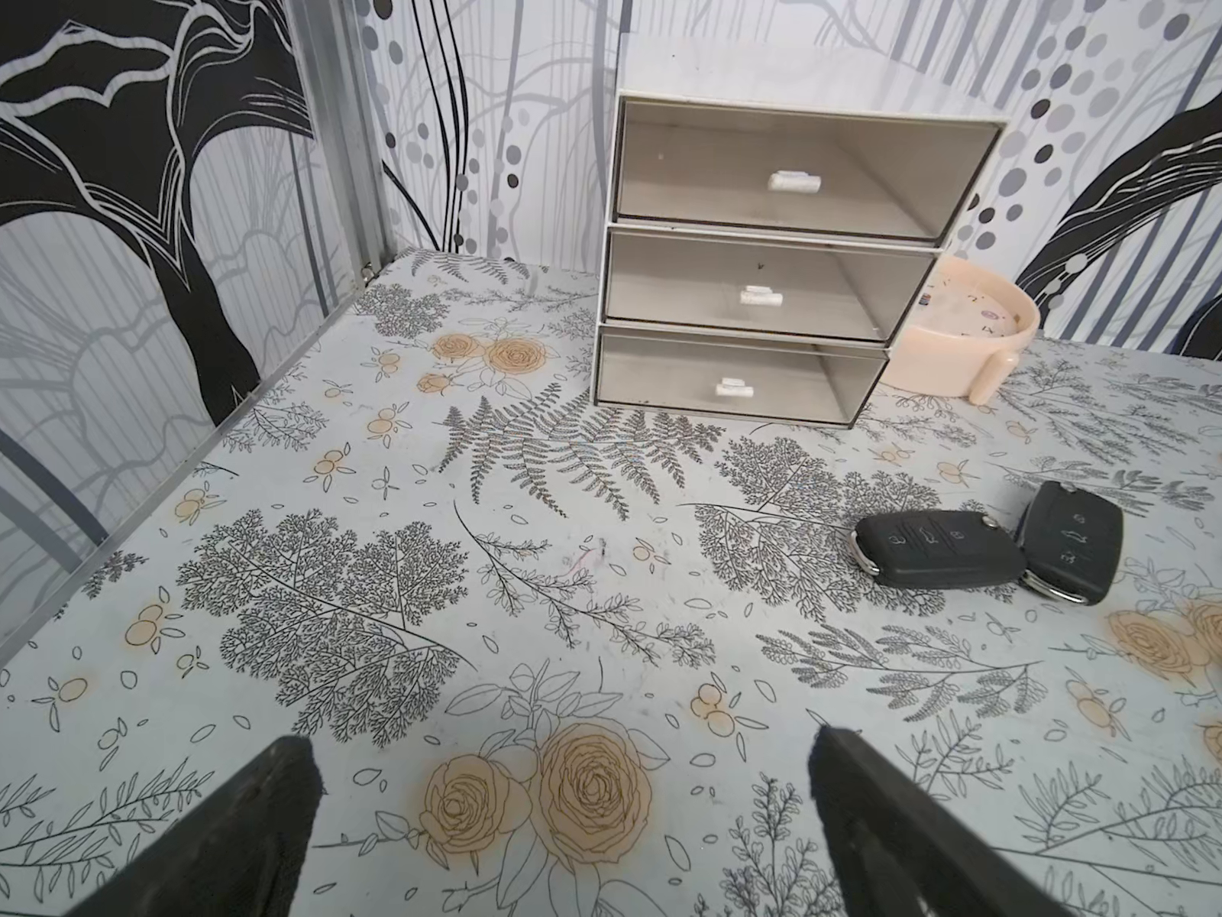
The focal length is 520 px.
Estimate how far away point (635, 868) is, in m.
0.158
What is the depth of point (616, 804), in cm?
17.0
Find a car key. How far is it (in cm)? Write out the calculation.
Pixel: (936, 549)
Opposite edges: (851, 549), (1019, 549)
Size in pixels = 1019 − 851 = 168 px
Physical size ≈ 7.0 cm
Depth = focal length × physical size / size in pixels = 520 × 7.0 / 168 = 21.7 cm
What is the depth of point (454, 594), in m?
0.220
